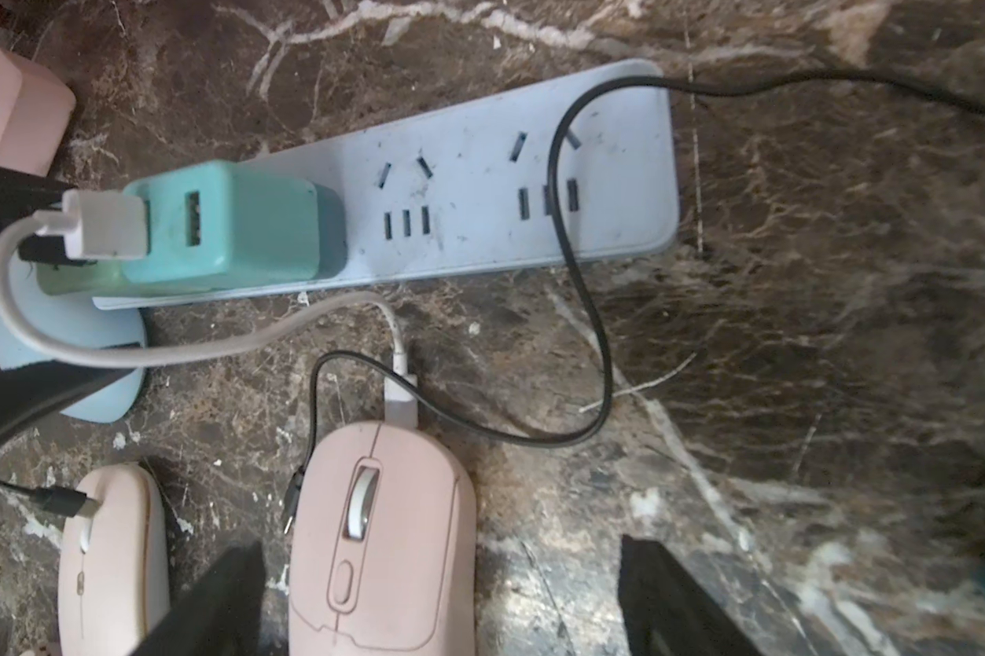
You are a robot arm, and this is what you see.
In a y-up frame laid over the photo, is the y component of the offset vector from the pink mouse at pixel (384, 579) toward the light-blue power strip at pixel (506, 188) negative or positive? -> positive
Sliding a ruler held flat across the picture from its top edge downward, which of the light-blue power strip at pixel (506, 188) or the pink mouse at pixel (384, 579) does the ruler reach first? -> the light-blue power strip
